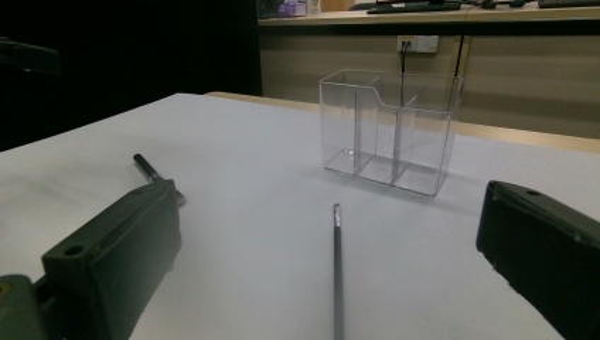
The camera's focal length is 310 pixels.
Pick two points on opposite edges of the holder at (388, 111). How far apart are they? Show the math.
Real size ≈ 11.4 cm
Edges: (384, 183), (392, 74)
Apparent size = √((392 - 384)² + (183 - 74)²) = 109 px
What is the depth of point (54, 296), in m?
0.053
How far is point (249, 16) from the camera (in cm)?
133.5
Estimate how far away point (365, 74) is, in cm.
32.9
